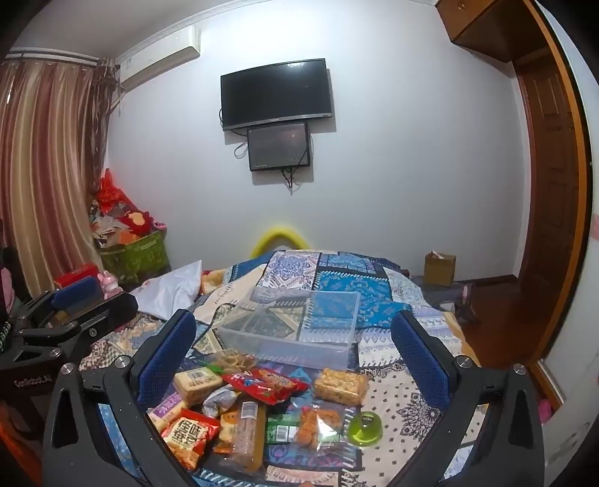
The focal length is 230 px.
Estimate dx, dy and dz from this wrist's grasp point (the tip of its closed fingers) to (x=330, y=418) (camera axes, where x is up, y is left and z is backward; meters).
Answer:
(-0.184, -0.048, -0.111)

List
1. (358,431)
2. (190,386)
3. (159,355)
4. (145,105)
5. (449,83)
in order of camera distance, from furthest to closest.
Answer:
(145,105), (449,83), (190,386), (358,431), (159,355)

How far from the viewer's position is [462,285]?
115.8cm

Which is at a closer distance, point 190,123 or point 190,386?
point 190,386

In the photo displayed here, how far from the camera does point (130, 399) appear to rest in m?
0.045

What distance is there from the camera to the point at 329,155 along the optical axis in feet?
4.569

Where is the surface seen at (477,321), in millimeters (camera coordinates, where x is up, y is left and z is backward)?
(-481, -1215, -1112)

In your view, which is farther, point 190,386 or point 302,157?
point 302,157

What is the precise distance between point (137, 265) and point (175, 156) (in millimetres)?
868

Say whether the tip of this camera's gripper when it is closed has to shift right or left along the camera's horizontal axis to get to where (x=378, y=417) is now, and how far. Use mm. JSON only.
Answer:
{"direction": "right", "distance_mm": 111}

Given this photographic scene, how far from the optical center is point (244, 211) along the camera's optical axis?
159.2 cm

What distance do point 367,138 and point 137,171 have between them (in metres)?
1.846

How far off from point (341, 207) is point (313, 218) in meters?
0.200

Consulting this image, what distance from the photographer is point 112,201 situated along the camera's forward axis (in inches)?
62.04

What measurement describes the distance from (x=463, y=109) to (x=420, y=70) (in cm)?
41.9

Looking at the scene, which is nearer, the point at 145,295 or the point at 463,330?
the point at 145,295

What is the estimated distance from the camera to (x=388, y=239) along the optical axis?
150.6 centimetres

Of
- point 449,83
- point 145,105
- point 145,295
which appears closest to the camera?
point 145,295

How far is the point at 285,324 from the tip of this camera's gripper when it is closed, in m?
0.407

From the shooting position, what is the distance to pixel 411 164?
1.320 meters

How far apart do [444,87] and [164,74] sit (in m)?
2.216

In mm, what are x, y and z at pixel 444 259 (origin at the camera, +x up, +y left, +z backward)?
(-67, -916, -1179)

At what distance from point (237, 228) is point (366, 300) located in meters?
1.260

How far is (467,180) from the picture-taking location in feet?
4.167

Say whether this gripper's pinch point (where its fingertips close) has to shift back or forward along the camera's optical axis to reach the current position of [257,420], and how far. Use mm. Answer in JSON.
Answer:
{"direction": "forward", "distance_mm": 108}

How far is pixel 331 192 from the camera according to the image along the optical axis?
1.467m

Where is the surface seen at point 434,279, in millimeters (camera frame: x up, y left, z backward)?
(-192, -887, -1250)
